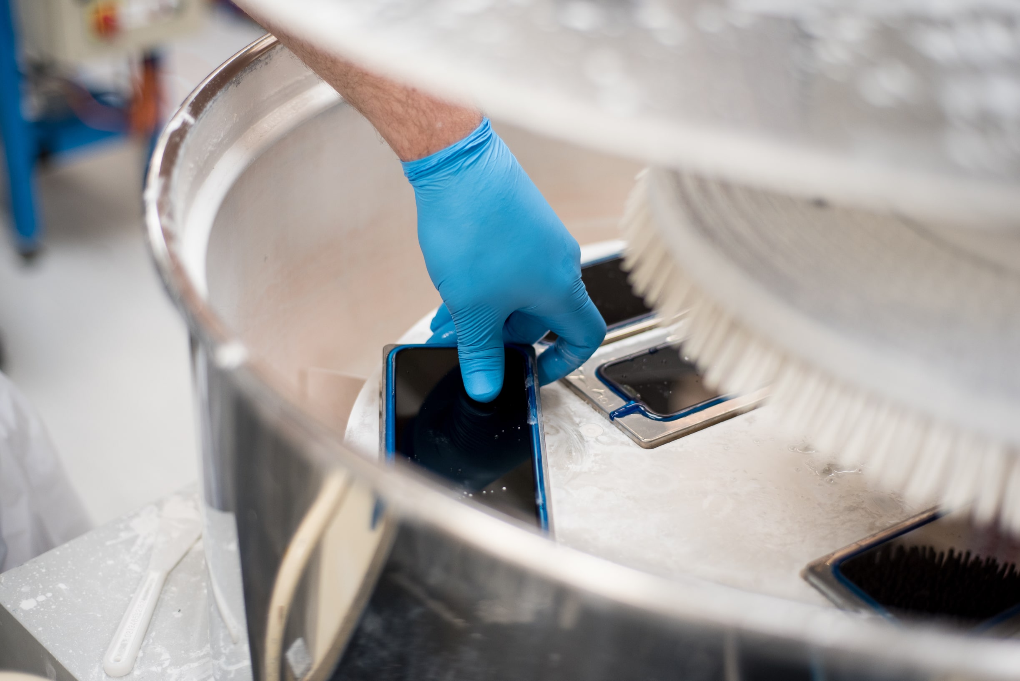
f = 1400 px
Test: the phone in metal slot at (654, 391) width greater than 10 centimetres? No
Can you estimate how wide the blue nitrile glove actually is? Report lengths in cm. Approx. 8.7 centimetres
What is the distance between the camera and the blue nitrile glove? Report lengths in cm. Approx. 84.2 centimetres
